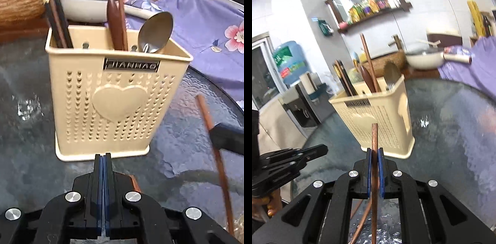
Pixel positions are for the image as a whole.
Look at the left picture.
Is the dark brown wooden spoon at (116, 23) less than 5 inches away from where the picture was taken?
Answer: No.
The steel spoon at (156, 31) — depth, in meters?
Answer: 0.208 meters or so.
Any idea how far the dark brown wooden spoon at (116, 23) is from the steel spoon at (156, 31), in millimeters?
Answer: roughly 51 millimeters
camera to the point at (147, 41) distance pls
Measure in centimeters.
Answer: Close to 21.9 centimeters.
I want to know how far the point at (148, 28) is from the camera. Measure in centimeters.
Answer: About 20.6 centimeters from the camera.
